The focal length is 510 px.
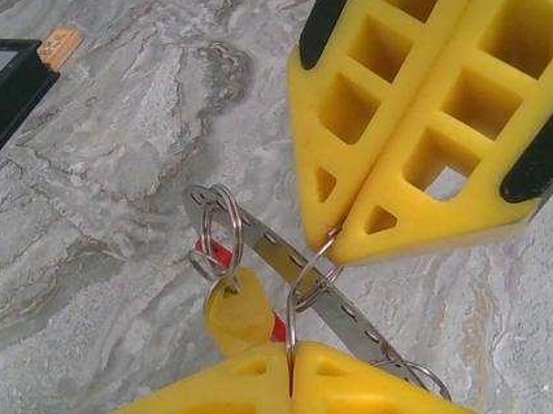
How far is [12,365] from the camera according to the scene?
0.329 metres

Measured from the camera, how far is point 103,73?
517mm

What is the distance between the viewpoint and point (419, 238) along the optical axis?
0.285 feet

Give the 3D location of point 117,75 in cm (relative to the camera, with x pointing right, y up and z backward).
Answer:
(-16.1, 13.3, -51.2)

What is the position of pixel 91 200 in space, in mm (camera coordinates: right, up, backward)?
(-148, 5, -408)

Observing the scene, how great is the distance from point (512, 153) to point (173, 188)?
1.137ft

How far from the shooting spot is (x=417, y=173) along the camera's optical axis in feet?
0.307

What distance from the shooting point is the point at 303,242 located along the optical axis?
1.159 ft

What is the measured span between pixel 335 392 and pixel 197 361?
25.5 centimetres

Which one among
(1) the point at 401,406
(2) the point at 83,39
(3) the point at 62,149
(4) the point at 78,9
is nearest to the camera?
(1) the point at 401,406

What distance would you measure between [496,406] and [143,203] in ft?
0.907

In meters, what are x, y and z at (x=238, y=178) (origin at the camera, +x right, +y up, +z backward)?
(-0.030, 0.023, -0.400)

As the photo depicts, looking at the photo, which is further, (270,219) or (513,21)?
(270,219)

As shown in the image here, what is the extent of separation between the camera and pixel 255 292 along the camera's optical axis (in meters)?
0.146

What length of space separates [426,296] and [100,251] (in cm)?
23.0

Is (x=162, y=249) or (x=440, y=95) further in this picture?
(x=162, y=249)

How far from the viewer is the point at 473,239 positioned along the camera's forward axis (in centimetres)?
8.8

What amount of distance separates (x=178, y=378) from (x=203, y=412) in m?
0.250

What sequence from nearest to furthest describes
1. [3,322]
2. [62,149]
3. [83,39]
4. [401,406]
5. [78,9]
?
[401,406], [3,322], [62,149], [83,39], [78,9]

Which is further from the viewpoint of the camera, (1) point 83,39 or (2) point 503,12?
(1) point 83,39

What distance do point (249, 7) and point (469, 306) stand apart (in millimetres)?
404

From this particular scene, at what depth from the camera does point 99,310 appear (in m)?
0.345

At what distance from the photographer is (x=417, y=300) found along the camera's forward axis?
315 millimetres
